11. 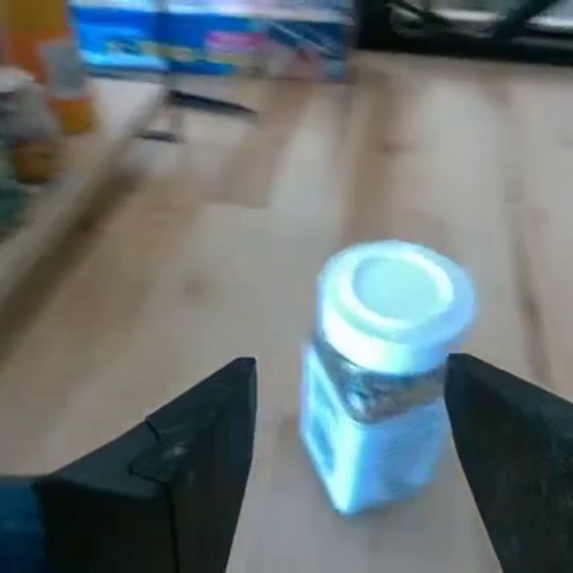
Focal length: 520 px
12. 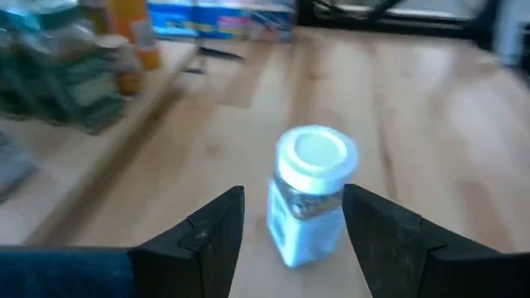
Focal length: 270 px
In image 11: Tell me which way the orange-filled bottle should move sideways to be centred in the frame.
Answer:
right
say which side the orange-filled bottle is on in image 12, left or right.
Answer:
left
